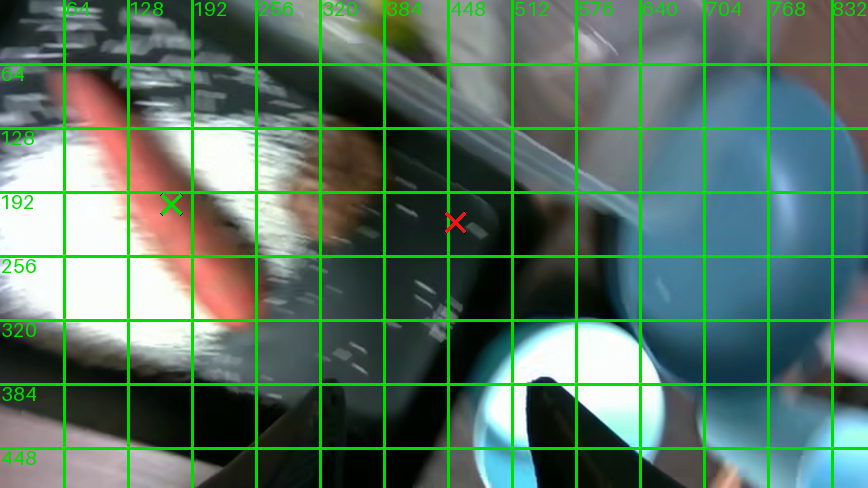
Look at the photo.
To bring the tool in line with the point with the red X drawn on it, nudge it right.
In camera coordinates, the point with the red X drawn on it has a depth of 264 mm.
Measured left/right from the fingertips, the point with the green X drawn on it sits 124 mm left.
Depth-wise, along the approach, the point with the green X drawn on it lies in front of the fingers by 122 mm.
